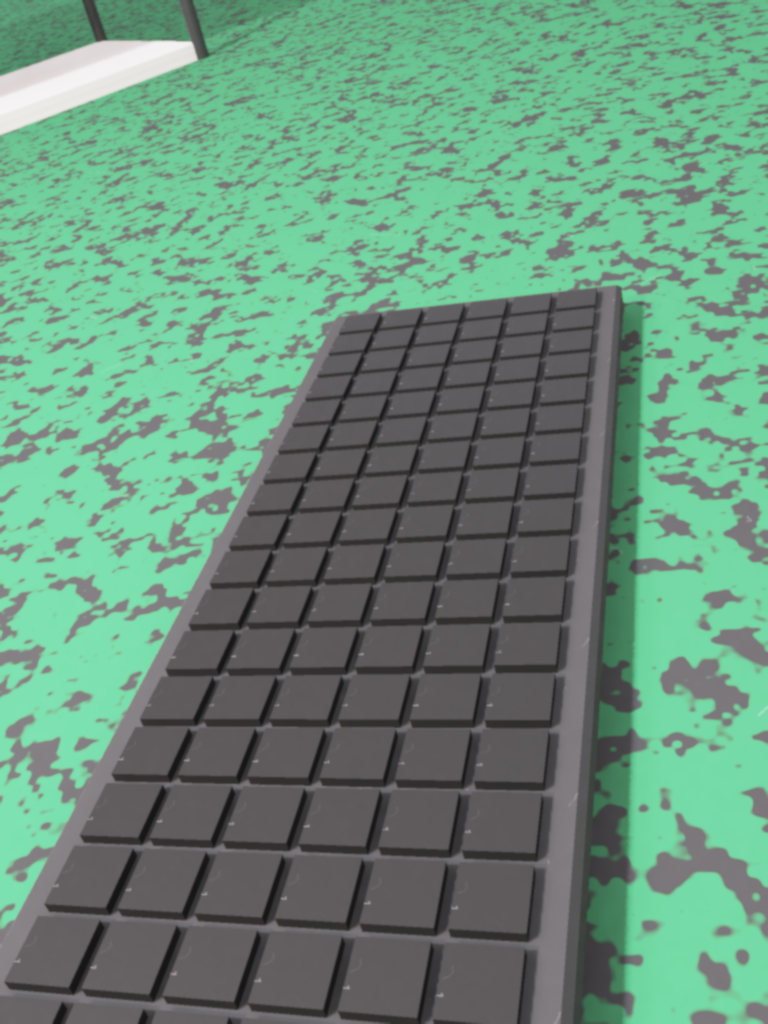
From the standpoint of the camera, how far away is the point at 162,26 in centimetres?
147.5

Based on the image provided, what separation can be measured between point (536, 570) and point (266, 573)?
8.7 centimetres

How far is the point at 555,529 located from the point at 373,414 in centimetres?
10.7

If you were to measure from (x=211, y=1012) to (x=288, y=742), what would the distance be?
6.9 centimetres

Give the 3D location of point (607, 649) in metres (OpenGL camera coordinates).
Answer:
(0.062, -0.038, -0.294)

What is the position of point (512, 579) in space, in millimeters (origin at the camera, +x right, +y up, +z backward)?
(36, -19, -301)

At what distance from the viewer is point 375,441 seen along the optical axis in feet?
1.269

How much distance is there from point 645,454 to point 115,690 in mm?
193

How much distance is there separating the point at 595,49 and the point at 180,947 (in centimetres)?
79.9

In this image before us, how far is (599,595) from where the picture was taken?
0.294m

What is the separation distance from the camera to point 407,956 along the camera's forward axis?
0.695 feet

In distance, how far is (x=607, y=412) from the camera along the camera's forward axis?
0.369 meters

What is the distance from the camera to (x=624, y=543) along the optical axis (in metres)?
0.330

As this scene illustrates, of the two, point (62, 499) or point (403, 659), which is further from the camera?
point (62, 499)

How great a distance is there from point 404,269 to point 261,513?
0.237m

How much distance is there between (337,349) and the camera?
45.1 centimetres

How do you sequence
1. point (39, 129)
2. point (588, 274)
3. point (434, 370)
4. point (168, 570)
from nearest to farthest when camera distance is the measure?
point (168, 570), point (434, 370), point (588, 274), point (39, 129)

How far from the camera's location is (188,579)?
36.6 cm

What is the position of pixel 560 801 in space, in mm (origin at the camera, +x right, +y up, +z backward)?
(40, -65, -238)

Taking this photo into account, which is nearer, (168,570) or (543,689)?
(543,689)

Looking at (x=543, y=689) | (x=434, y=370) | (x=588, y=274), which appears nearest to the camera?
(x=543, y=689)

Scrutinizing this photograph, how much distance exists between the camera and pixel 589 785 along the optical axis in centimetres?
24.4

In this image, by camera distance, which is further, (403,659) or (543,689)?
(403,659)
